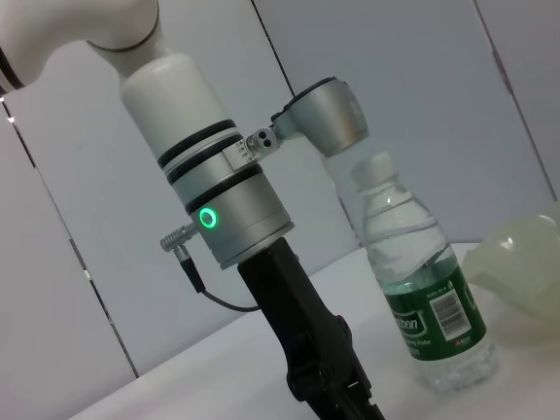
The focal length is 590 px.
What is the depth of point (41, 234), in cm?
79.3
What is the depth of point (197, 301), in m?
0.861
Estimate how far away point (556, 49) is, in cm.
53.6
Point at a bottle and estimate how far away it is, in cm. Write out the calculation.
Pixel: (413, 262)
Edges: (368, 158), (467, 386)
Size in pixels = √((467 − 368)² + (386 − 158)²) = 249 px
True size ≈ 17.6 cm
Depth = focal length × true size / size in pixels = 590 × 17.6 / 249 = 41.7 cm
